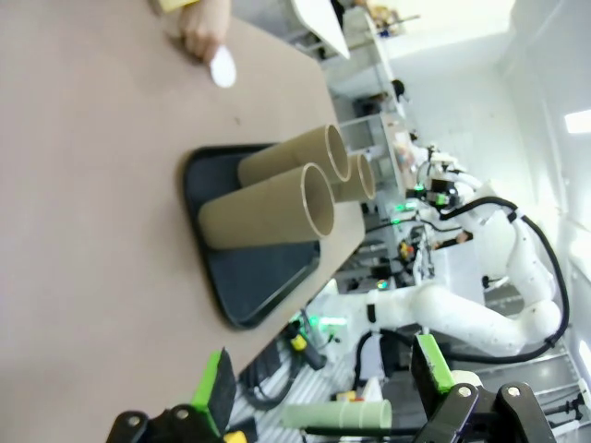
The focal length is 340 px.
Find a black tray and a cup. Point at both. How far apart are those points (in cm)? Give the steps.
Black tray: at (251, 279), depth ~ 50.0 cm
Cup: at (288, 208), depth ~ 34.4 cm
Difference in the image plane ~ 11.5 cm
Depth difference = 50.0 - 34.4 = 15.6 cm
Straight-line distance = sqrt(difference in the image plane**2 + depth difference**2) = sqrt(11.5**2 + 15.6**2) = 19.4 cm
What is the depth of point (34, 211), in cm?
23.2
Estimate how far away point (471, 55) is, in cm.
368.7
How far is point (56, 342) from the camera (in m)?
0.229
